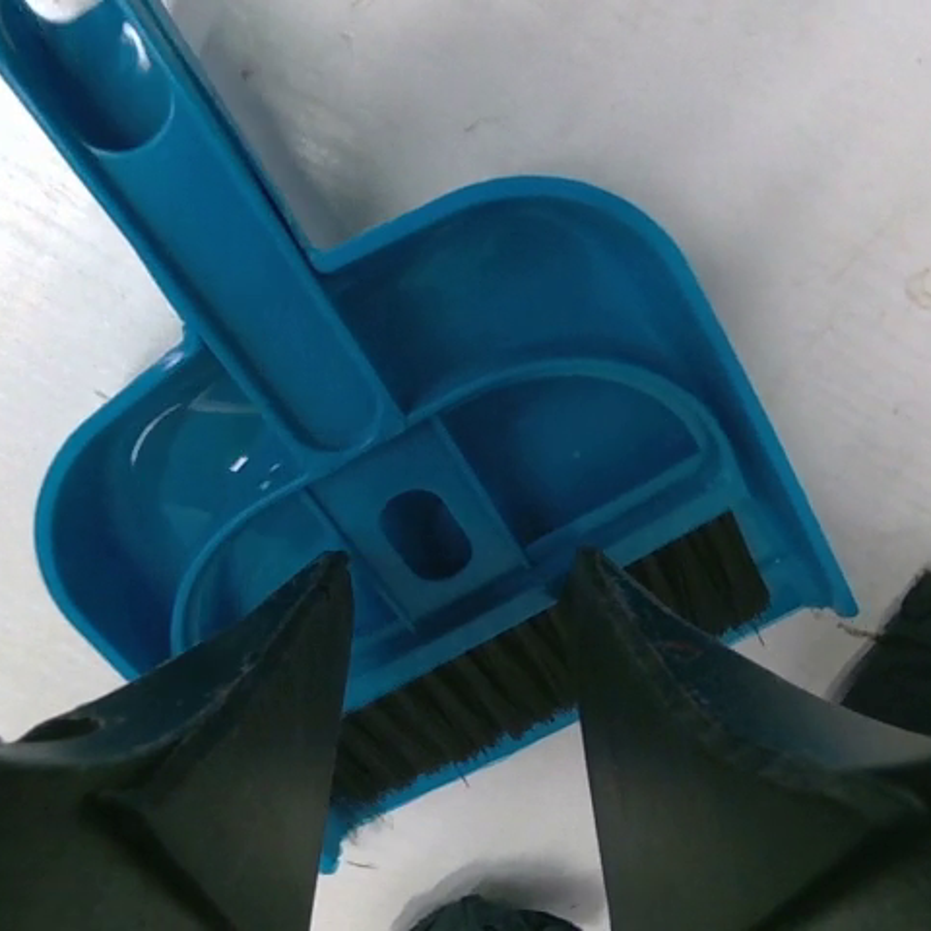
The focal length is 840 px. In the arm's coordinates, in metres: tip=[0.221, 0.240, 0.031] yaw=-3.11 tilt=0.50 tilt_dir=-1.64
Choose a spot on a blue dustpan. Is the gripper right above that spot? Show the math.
Blue dustpan: at (449, 398)
Where the gripper would land: (450, 563)
Error right in the image ~ 0.000 m
Error up in the image ~ 0.033 m
Image right, in the arm's axes = (cos(yaw), sin(yaw)) = (cos(-3.11), sin(-3.11)) = (-1.000, -0.032)
Image up, in the arm's axes = (-sin(yaw), cos(yaw)) = (0.032, -1.000)
Move = error right * image right + error up * image up = 0.000 * (-1.000, -0.032) + 0.033 * (0.032, -1.000) = (0.001, -0.033) m
Goal = tip + move = (0.221, 0.240) + (0.001, -0.033) = (0.222, 0.207) m
Distance to move = sqrt(0.001**2 + (-0.033)**2) = 0.033 m
Lined up (within 0.02 m)? 0.033 >= 0.02, so no
